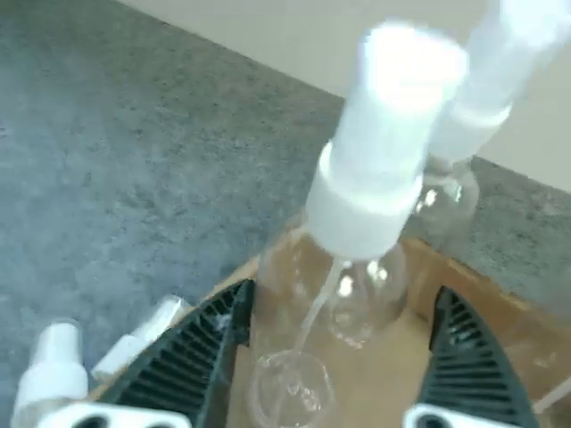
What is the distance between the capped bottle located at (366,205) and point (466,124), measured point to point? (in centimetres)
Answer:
It comes to 4.8 cm.
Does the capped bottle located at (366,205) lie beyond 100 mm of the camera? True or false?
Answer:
False
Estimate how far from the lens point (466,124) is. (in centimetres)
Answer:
Depth: 10.5 cm.
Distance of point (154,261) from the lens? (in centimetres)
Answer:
Point (154,261) sits about 20.8 cm away.
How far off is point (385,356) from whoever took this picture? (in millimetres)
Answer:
Around 184 mm.
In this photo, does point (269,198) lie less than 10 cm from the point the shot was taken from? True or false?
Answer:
False
